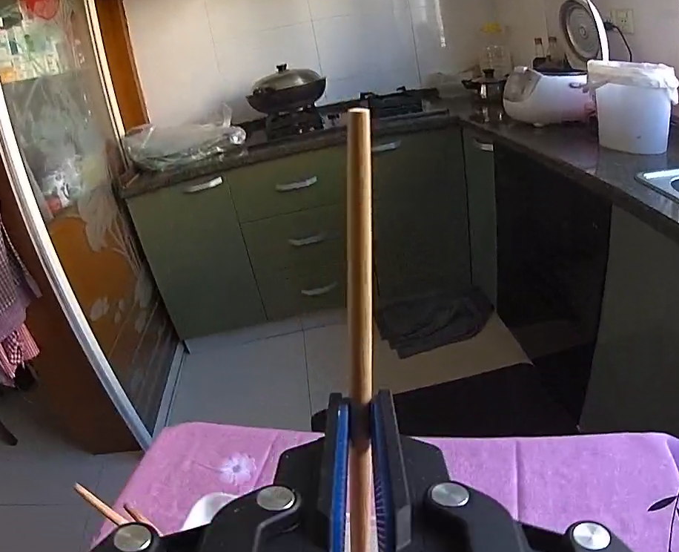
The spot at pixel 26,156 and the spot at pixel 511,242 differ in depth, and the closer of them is the spot at pixel 26,156.
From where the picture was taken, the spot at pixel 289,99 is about 1.64 metres away.
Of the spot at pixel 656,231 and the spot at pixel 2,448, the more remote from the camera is the spot at pixel 2,448.
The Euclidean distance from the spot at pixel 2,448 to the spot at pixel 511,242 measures 2.23 metres.
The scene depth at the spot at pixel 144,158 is 1.59 metres.
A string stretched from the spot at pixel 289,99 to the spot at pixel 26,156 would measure 0.98 metres.
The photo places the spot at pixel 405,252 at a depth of 1.81 metres.
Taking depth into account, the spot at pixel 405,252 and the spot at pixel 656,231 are 1.18 metres apart.
